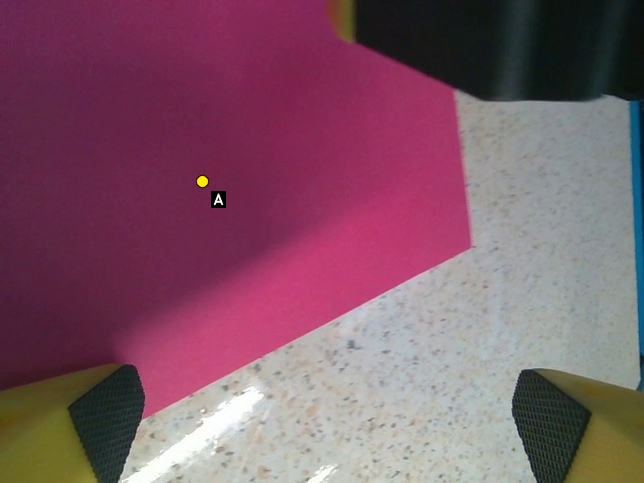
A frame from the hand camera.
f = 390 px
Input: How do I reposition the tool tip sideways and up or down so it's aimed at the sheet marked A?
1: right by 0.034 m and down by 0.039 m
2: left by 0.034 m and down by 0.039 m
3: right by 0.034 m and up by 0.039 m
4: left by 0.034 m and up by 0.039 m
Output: 4
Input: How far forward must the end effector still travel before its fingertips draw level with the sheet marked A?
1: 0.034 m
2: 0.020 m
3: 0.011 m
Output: 1
